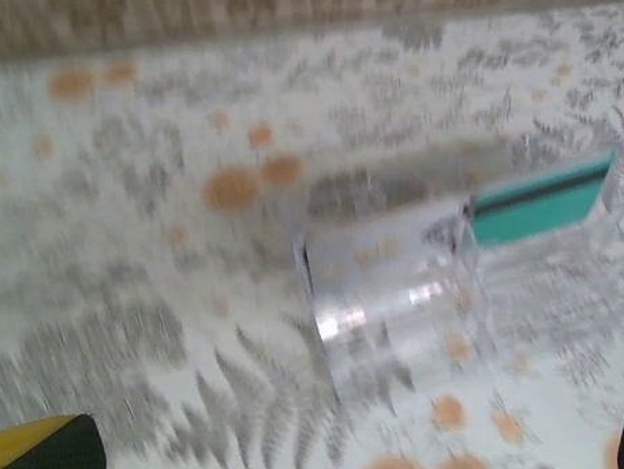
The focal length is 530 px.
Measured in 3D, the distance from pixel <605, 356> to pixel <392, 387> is 6 inches.
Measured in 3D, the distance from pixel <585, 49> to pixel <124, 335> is 18 inches.
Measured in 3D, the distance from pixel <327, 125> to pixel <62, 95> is 9 inches.
